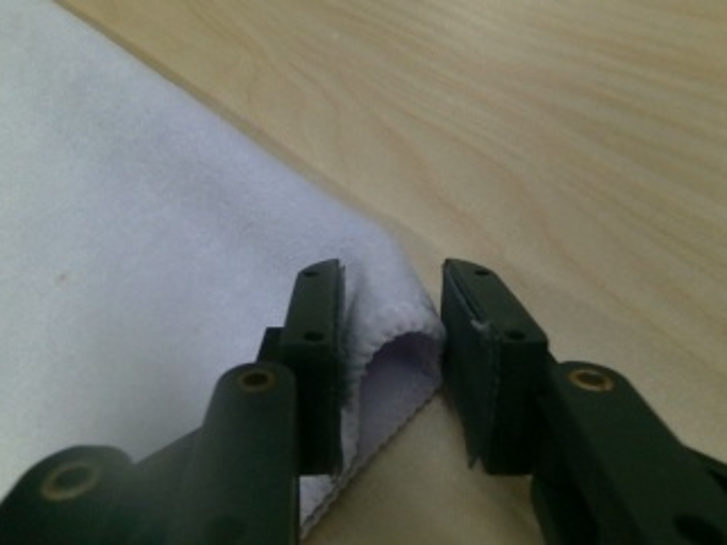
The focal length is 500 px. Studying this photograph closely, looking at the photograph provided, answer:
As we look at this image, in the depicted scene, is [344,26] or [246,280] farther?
[344,26]

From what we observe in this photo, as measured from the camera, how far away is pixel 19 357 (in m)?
0.13

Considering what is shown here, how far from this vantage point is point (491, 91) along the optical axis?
14.8cm

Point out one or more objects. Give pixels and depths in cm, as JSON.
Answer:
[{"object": "cloth", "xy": [39, 228], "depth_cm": 15.8}]

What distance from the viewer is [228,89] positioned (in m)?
0.17

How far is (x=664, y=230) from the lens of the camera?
0.12 meters

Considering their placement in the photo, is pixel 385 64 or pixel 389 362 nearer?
pixel 389 362

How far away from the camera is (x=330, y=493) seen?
0.09 meters

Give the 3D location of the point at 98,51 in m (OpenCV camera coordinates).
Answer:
(-0.101, -0.085, 0.185)

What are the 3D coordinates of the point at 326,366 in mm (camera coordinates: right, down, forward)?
(-5, 14, 71)

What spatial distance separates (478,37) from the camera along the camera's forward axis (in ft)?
0.52

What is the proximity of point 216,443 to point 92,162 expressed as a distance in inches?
5.66

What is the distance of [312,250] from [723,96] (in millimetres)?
115

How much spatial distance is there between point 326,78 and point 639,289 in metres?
0.12

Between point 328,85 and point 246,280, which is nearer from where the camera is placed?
point 246,280

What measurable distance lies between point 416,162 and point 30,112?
150 millimetres

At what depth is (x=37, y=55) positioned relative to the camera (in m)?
0.19

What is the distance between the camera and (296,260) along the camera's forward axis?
11.8cm
